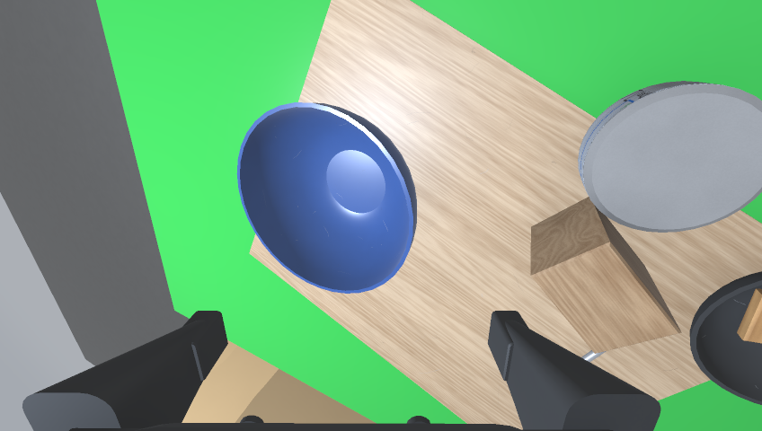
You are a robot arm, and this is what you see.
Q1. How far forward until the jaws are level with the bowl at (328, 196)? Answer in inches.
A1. 8.3 in.

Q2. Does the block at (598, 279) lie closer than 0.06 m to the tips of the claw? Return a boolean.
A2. False

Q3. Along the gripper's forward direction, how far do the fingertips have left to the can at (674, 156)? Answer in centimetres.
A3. 7.8 cm.

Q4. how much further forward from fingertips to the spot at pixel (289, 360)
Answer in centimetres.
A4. 29.1 cm.

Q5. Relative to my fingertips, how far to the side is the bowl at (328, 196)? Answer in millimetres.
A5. 46 mm to the left.

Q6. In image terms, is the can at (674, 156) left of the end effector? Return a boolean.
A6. False

